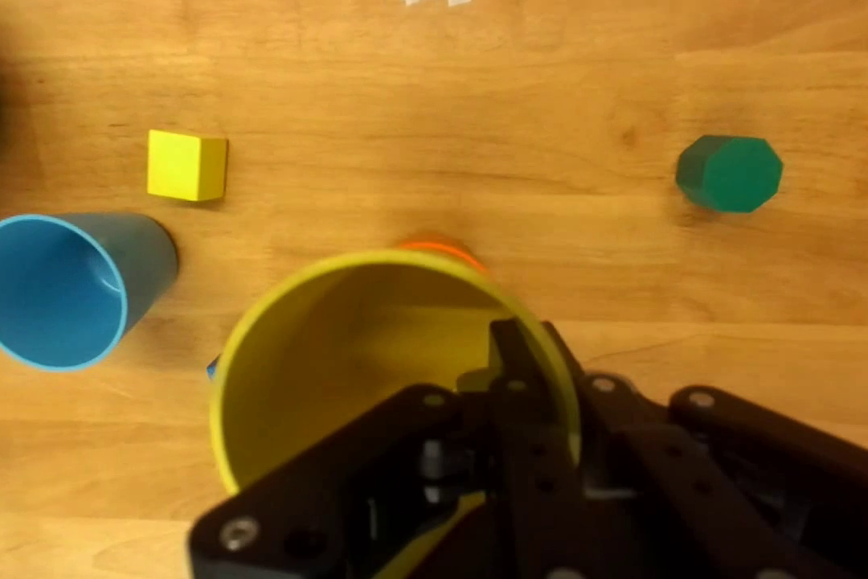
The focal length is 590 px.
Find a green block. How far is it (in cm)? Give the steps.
Pixel: (728, 166)
Opposite edges: (727, 212), (731, 136)
Apparent size = √((731 − 727)² + (212 − 136)²) = 76 px
True size ≈ 3.7 cm
Depth = focal length × true size / apparent size = 590 × 3.7 / 76 = 28.7 cm
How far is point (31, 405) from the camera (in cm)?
39.8
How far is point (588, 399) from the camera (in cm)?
12.3
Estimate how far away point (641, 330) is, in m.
0.36
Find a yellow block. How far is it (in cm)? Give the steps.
Pixel: (185, 158)
Opposite edges: (181, 199), (189, 135)
Apparent size = √((189 − 181)² + (199 − 135)²) = 64 px
True size ≈ 3.4 cm
Depth = focal length × true size / apparent size = 590 × 3.4 / 64 = 31.3 cm
